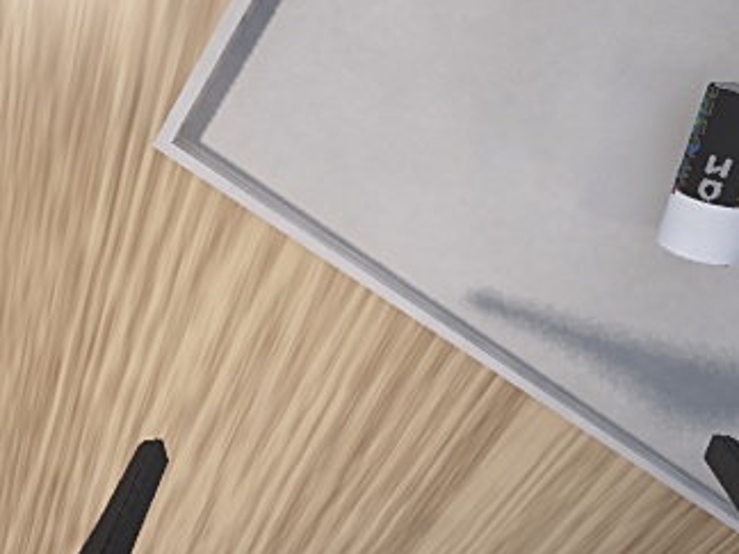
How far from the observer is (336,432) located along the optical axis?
0.24 metres

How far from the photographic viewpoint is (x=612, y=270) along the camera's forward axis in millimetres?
198

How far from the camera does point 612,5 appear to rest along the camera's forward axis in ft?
0.52

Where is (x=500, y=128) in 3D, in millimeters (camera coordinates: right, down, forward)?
(42, -48, 176)

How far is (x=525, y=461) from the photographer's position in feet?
0.82

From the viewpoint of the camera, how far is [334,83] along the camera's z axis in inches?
6.73

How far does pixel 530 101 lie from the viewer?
0.17m

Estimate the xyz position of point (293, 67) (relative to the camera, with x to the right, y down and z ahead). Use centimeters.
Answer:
(-2.3, -6.4, 16.9)

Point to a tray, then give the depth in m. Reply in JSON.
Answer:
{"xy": [555, 112], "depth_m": 0.173}

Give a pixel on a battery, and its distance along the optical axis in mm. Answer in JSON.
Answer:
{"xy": [731, 169], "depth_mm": 154}

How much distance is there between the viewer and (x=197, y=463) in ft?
0.84

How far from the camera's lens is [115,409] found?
243mm
